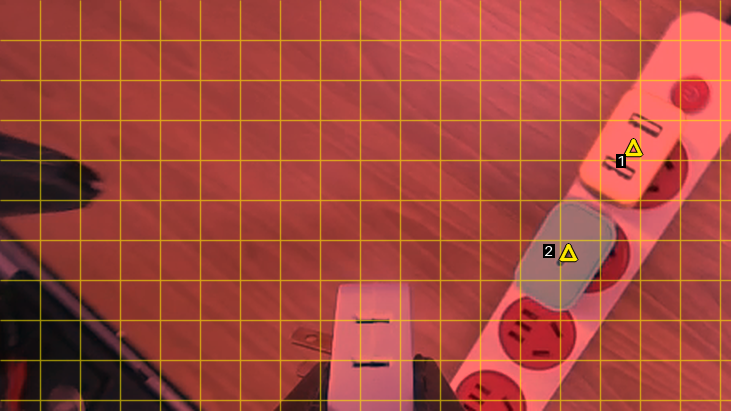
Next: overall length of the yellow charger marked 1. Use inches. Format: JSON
{"answer_in": 1.7}

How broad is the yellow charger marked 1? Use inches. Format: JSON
{"answer_in": 1.1}

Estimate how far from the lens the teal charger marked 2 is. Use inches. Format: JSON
{"answer_in": 9.7}

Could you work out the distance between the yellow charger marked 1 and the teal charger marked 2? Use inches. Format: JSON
{"answer_in": 1.8}

